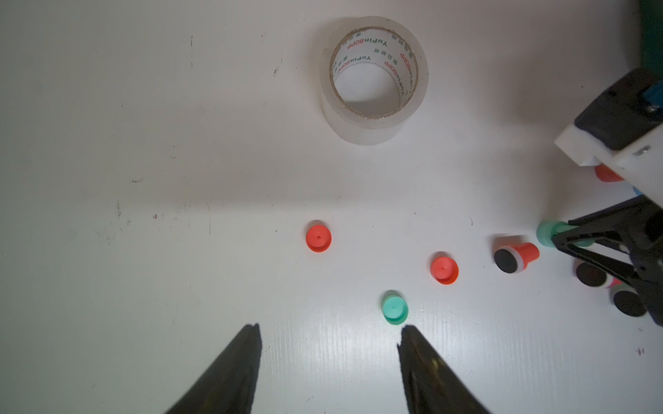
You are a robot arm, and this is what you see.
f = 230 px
Would you say the red cap at (318,236) is narrower than 0.01 m?
(1) No (2) Yes
Answer: 1
Hey, the place where the green cap at (394,306) is: how would the tape roll at (371,39) have to move to get there, in the camera's left/right, up/down and forward/back?
(1) 0.027 m left; 0.246 m down; 0.017 m forward (2) 0.027 m left; 0.246 m up; 0.017 m forward (3) 0.027 m right; 0.246 m up; 0.017 m forward (4) 0.027 m right; 0.246 m down; 0.017 m forward
Answer: 4
Camera directions only: what left/right, up/down and forward/back move takes the green cap at (394,306) to the red cap at (318,236)?
(1) 0.078 m left; 0.067 m down; 0.002 m forward (2) 0.078 m right; 0.067 m down; 0.002 m forward (3) 0.078 m right; 0.067 m up; 0.002 m forward (4) 0.078 m left; 0.067 m up; 0.002 m forward
Answer: 4
